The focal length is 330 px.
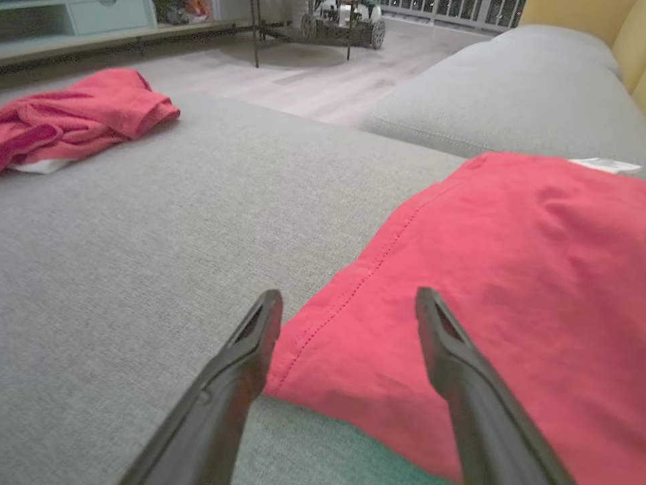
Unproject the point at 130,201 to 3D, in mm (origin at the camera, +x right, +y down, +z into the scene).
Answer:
(-154, -33, 275)

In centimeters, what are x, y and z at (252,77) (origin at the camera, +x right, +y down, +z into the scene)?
(-39.1, -92.8, 188.8)

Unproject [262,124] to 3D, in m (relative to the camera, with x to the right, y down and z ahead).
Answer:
(-0.074, -0.145, 0.413)

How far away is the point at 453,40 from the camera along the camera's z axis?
122.10 inches

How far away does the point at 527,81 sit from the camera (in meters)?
0.693

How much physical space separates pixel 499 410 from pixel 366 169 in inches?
11.09

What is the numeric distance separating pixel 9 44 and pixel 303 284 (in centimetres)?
229.1

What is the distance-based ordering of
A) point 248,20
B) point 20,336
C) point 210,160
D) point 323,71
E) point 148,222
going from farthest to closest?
point 248,20, point 323,71, point 210,160, point 148,222, point 20,336

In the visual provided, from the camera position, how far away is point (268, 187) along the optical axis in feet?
0.956

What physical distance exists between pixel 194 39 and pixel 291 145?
278.7cm

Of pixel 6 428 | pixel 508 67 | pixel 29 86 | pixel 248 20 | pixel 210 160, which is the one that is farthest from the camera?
pixel 248 20

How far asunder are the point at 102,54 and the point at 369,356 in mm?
2700

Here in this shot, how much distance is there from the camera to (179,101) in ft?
1.539

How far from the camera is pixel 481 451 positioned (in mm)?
58

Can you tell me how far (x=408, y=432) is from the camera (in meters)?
0.135

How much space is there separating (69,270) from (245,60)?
229.6cm

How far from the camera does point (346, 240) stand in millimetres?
240

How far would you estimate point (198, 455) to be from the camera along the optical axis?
62 mm

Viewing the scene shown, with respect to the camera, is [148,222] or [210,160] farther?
[210,160]

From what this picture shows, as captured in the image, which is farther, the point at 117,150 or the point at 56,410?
the point at 117,150

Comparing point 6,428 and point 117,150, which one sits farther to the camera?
point 117,150

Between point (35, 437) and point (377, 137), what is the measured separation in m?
0.397

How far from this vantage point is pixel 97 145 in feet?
1.094
